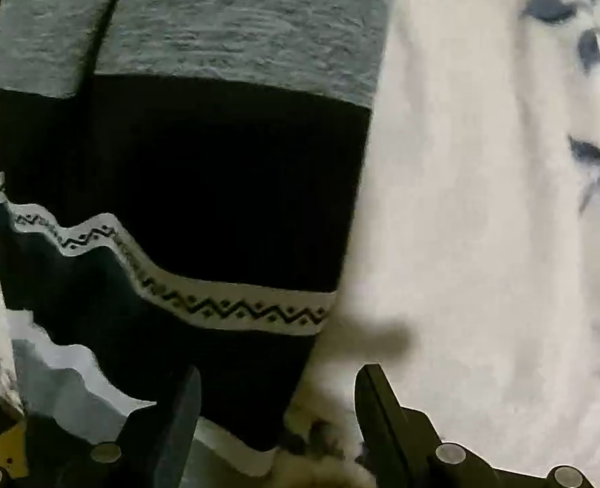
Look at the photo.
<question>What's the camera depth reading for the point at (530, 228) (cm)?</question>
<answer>11.0</answer>
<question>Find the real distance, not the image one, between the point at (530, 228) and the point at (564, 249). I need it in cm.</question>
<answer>1.3</answer>
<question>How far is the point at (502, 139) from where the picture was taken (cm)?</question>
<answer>11.0</answer>
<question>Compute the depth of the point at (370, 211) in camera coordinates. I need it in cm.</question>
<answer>12.5</answer>
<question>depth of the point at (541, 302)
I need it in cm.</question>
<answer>11.1</answer>
